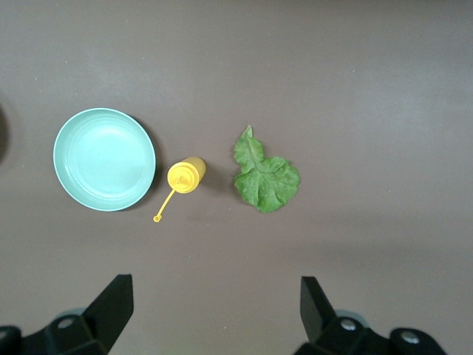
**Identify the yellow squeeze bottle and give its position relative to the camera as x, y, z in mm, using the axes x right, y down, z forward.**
[-76, -8, 420]

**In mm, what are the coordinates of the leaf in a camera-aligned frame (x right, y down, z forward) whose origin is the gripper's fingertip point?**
[67, -51, 397]

